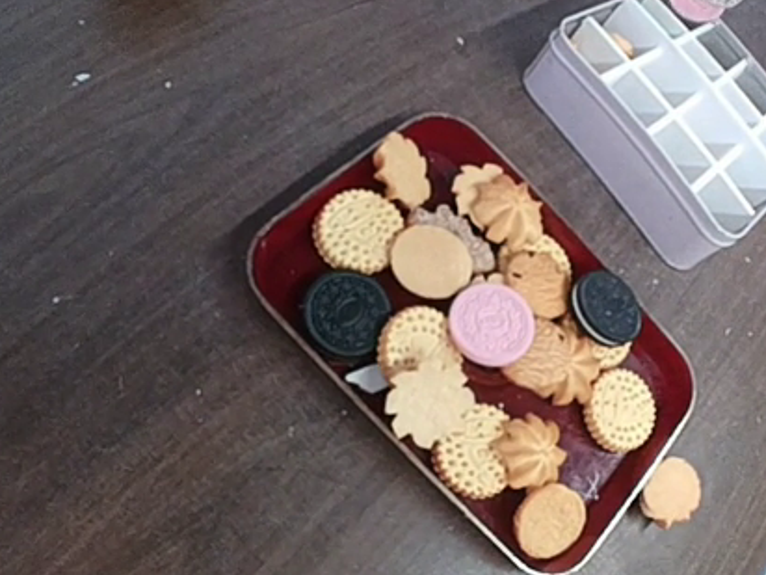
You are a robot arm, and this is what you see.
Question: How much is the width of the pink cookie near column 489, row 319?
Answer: 4.6cm.

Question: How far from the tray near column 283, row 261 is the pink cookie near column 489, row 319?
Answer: 11.1cm.

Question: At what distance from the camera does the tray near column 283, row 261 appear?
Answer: 31.6cm.

